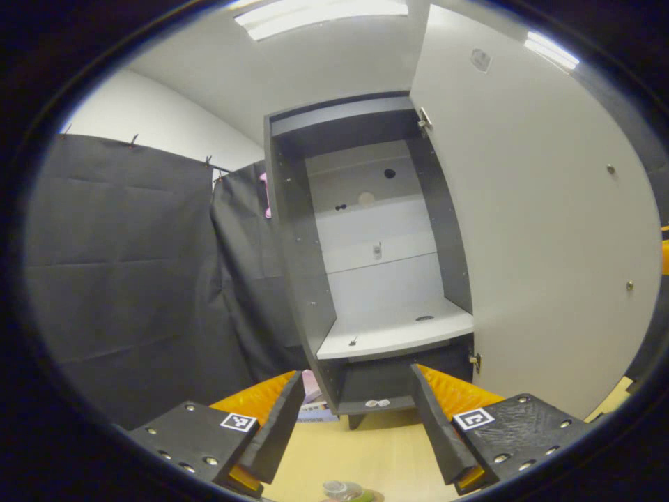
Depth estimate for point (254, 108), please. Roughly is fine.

1928 mm.

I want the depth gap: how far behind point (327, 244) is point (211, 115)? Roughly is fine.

1049 mm.

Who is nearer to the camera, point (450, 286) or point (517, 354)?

Point (517, 354).

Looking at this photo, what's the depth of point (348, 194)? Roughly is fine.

706 mm.

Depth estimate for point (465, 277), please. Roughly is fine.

442 mm.

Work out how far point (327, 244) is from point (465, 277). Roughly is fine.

425 mm.

